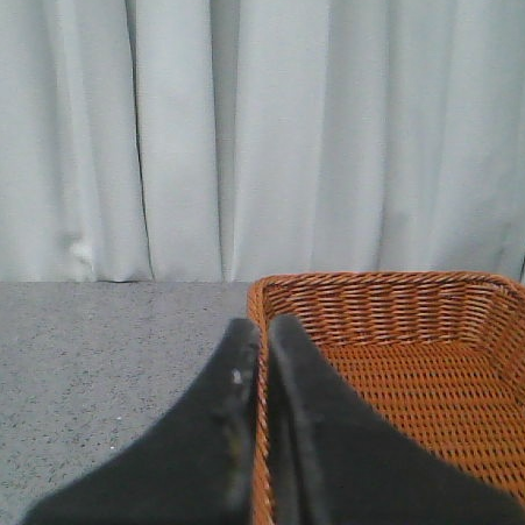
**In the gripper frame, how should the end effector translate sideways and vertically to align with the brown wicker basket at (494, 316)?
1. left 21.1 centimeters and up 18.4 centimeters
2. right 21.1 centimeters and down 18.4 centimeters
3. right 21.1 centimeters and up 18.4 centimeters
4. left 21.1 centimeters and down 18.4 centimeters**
2

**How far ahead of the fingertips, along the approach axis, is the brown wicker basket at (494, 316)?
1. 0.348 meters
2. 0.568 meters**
1

